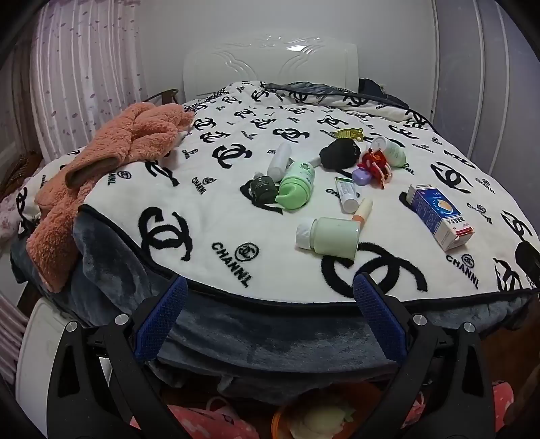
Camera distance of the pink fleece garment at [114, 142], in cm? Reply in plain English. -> From the viewpoint of this photo, the pink fleece garment at [114, 142] is 28.0 cm away.
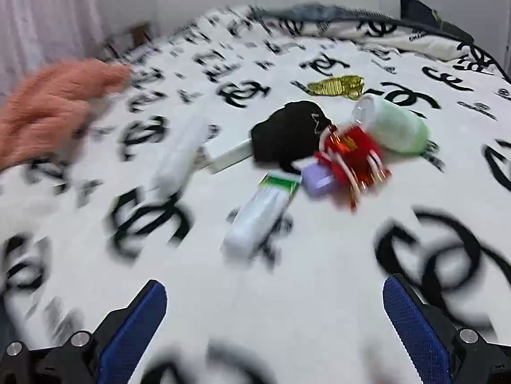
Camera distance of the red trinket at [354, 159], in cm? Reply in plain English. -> From the viewpoint of this photo, the red trinket at [354, 159] is 22.6 cm away.
